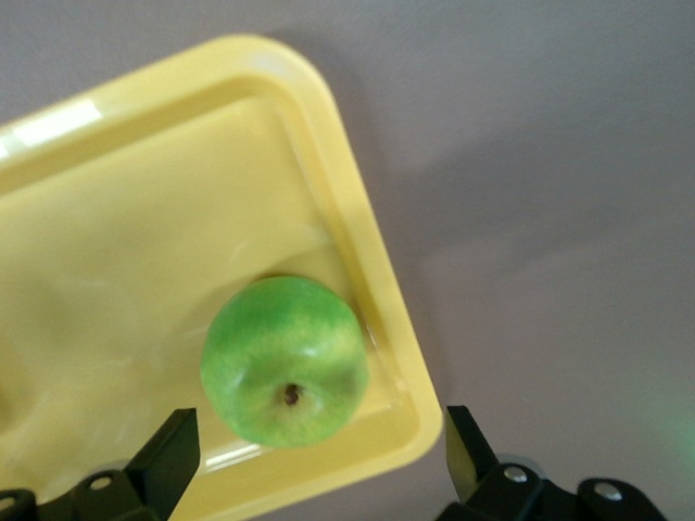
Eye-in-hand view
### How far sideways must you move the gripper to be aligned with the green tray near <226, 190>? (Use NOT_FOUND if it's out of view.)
NOT_FOUND

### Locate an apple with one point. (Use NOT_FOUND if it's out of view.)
<286, 359>

